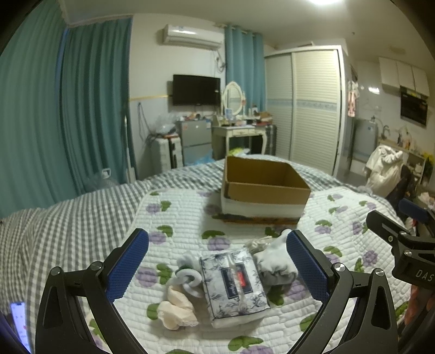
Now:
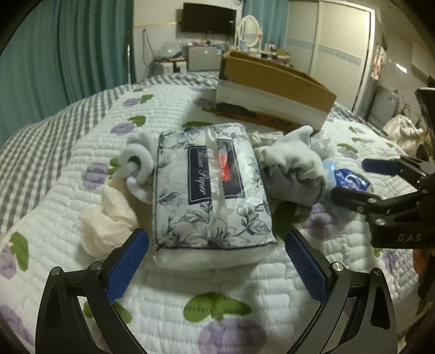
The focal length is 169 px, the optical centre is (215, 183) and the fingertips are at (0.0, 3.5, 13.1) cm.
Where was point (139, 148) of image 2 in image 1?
[193, 271]
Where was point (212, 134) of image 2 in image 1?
[232, 259]
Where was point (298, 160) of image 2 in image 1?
[278, 267]
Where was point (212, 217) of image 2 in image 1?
[240, 303]
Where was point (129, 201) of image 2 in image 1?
[187, 297]
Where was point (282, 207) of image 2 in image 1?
[273, 288]
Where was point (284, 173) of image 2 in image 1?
[271, 274]
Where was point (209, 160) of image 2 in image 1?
[233, 276]
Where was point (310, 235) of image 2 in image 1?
[291, 299]
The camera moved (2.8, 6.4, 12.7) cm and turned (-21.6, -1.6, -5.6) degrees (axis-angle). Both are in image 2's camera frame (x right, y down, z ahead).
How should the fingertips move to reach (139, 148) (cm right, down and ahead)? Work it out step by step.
Same point in image 1: (193, 271)
Lens distortion: large, but it mostly cancels out here
Without the rotation = (193, 271) rotated by (21.6, 1.6, 5.6) degrees = (195, 198)
Shift in x = 195 − 139 = 56 px
Pixels from centre = 195 − 215 = -20 px
Depth = (focal length × move right − pixels from centre × move ahead) ÷ shift = (169 × 2.8 − (-20) × 12.7) ÷ 56 = (473.2 − (-254)) ÷ 56 = 727.2 ÷ 56 = 13.0 cm
Right of the camera ≈ -6.4 cm
Down from the camera ≈ -2.9 cm
From the fingertips = (right, down, depth) − fingertips = (-6.4, -2.9, 13.0) − (0.0, 3.5, 13.1) = (-6.4, -6.4, -0.1) cm
Between the fingers? no
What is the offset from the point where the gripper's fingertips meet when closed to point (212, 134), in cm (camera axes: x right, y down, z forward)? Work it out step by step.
Same point in image 1: (232, 259)
Lens distortion: too large to triangulate
Depth ≈ 13.5 cm
Right of the camera = (x − centre x) × depth ÷ focal length = (212 − 215) × 13.5 ÷ 169 = -0.2 cm
Down from the camera = (y − centre y) × depth ÷ focal length = (134 − 183) × 13.5 ÷ 169 = -3.9 cm
From the fingertips = (right, down, depth) − fingertips = (-0.2, -3.9, 13.5) − (0.0, 3.5, 13.1) = (-0.2, -7.4, 0.4) cm
Between the fingers? no
